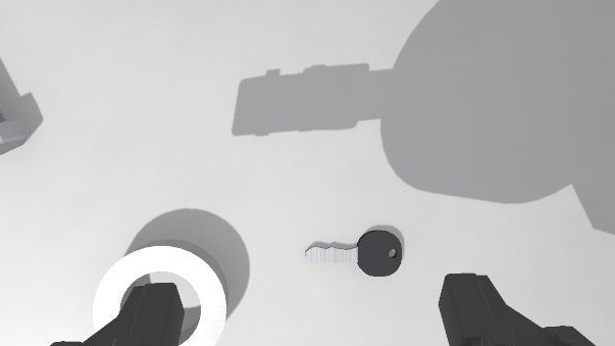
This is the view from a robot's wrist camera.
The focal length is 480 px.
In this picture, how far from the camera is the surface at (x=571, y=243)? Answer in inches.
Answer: approximately 9.2in
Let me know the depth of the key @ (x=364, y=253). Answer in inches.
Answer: approximately 8.6in
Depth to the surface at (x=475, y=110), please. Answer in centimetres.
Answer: approximately 22.8cm
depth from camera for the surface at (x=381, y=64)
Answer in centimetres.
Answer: approximately 22.2cm
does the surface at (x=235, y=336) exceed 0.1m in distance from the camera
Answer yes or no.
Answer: yes
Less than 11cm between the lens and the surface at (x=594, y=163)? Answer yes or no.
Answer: no
